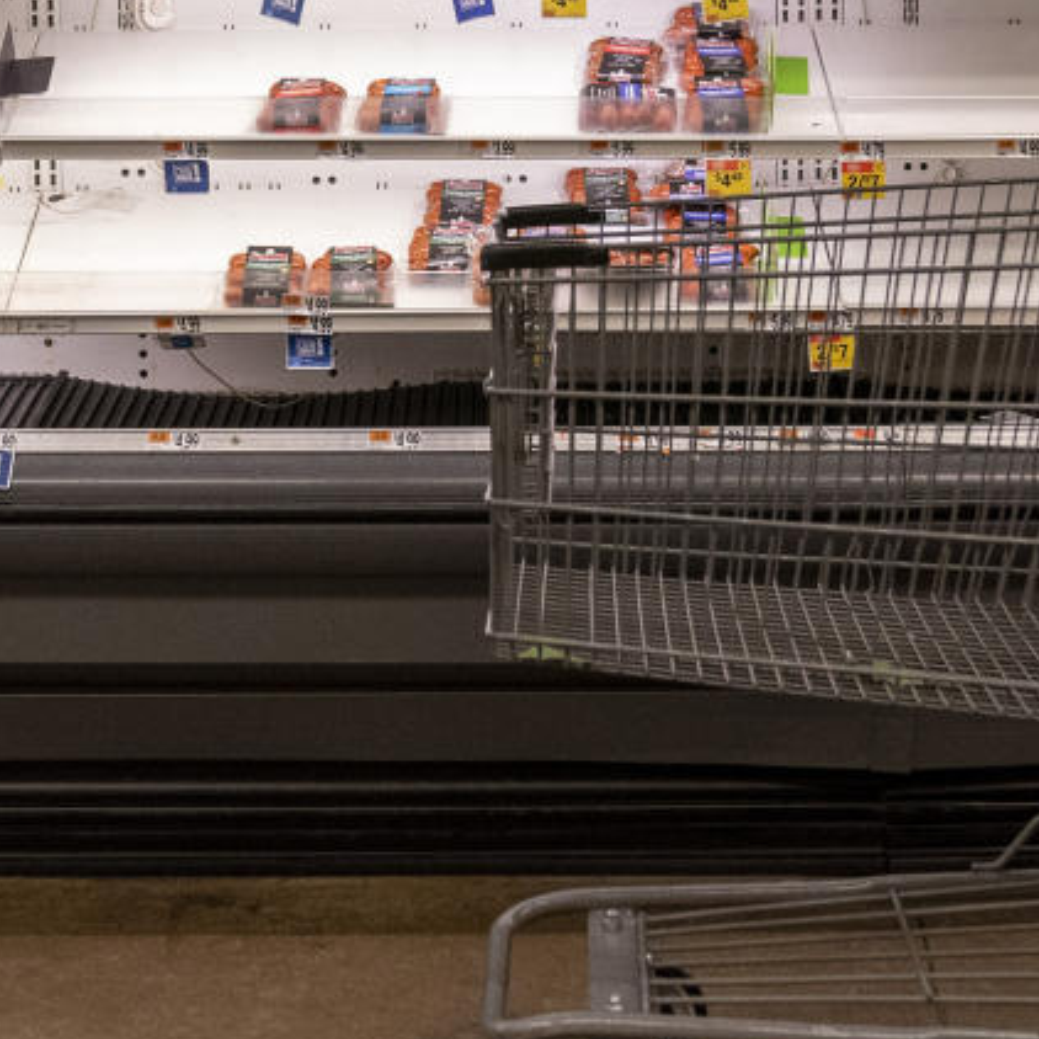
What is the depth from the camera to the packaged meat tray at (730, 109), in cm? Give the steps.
Edge pixels: (682, 104), (769, 104)
Physical size across the line of sight ≈ 13.6 cm
Size in pixels = 769 − 682 = 87 px
Focal length ≈ 2230 px
Depth = focal length × physical size / size in pixels = 2230 × 13.6 / 87 = 348.6 cm
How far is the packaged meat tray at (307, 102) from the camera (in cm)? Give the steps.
Edge pixels: (261, 104), (344, 108)
Physical size across the line of sight ≈ 13.3 cm
Size in pixels = √((344 − 261)² + (108 − 104)²) = 83 px
Depth = focal length × physical size / size in pixels = 2230 × 13.3 / 83 = 357.3 cm
